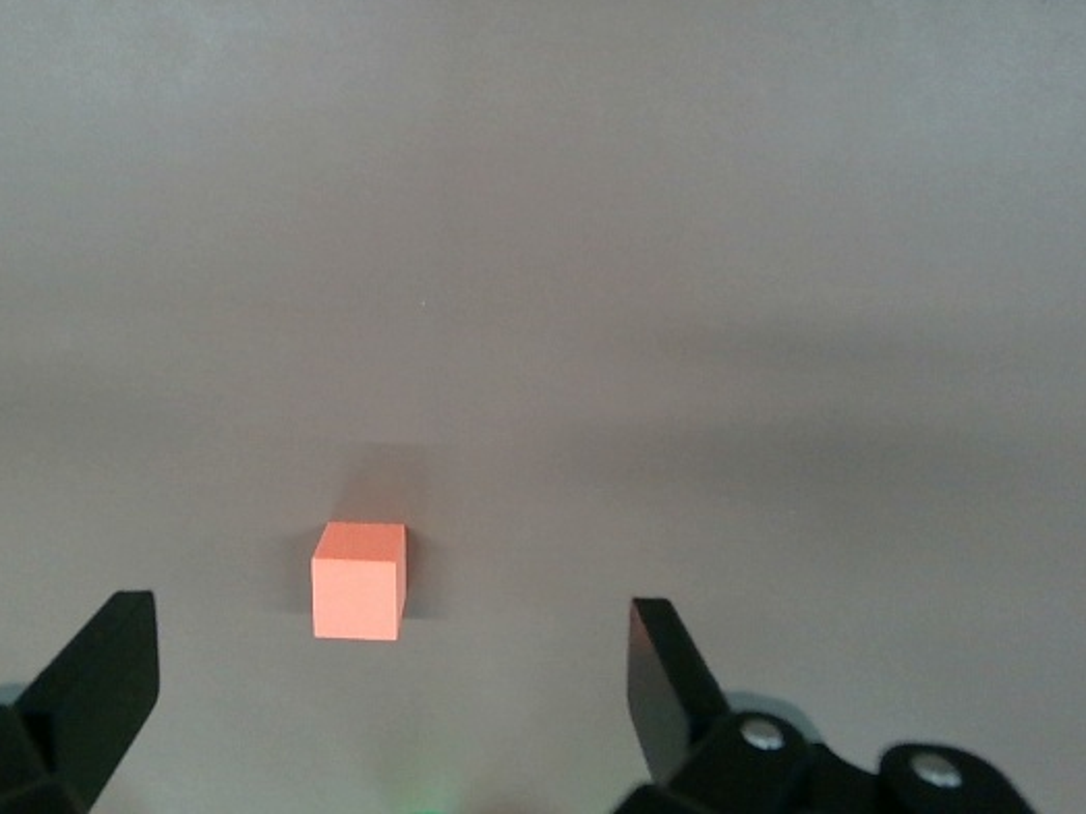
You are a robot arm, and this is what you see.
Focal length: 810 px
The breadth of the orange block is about 7 cm.
